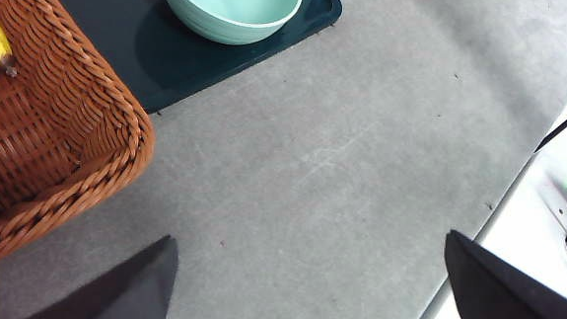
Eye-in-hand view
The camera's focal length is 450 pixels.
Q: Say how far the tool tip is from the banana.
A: 0.248 m
